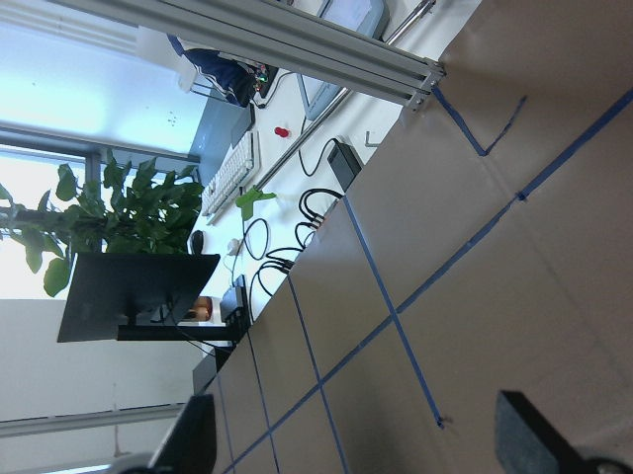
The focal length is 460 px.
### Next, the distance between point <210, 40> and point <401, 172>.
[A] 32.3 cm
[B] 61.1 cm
A

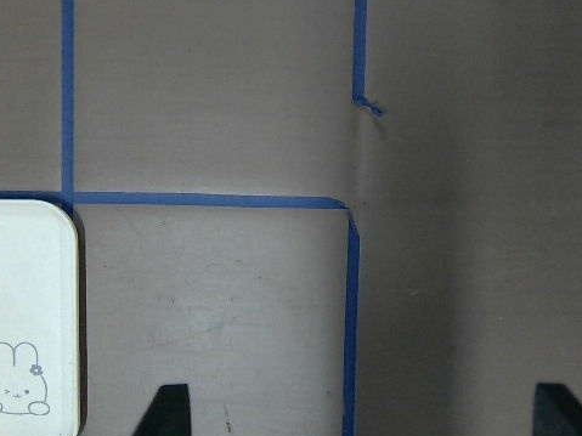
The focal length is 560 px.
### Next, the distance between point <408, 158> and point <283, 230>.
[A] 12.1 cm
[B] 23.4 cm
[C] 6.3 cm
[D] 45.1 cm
A

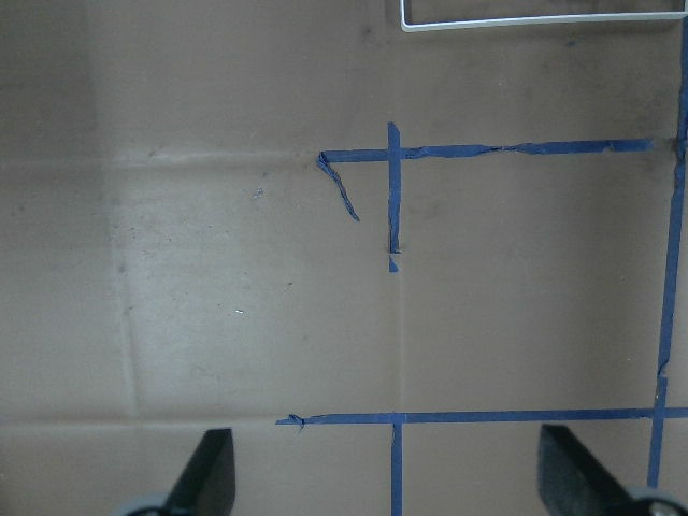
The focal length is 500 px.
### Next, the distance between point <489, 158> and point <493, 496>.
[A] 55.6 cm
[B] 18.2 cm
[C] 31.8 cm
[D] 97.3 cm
C

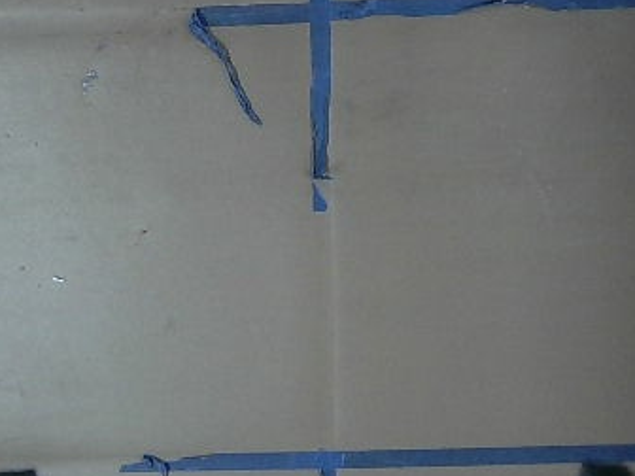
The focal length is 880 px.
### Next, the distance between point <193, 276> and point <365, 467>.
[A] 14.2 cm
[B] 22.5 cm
A

